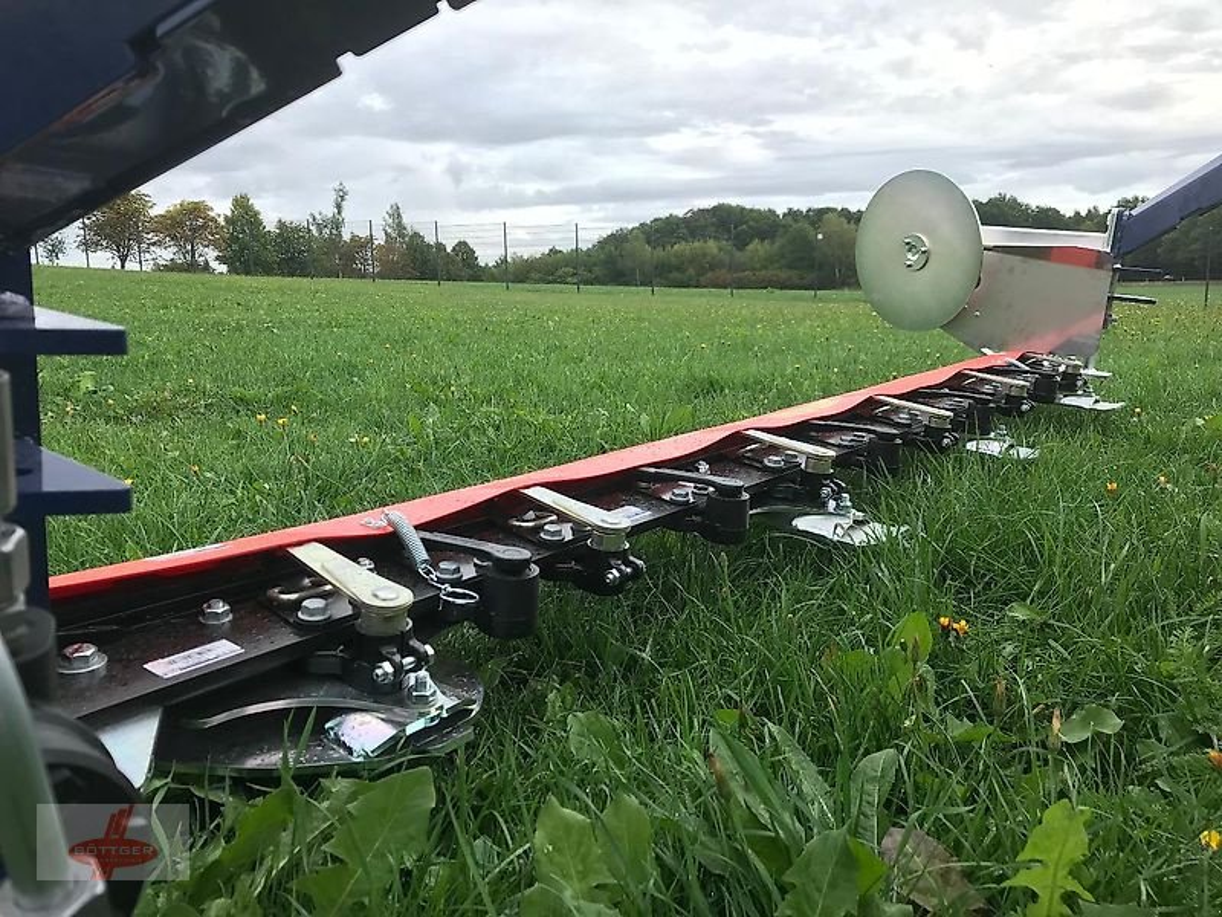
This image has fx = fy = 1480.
- Does the white plastic disc at pixel (x=918, y=251) measure less than 30 cm from side to side?
- nope
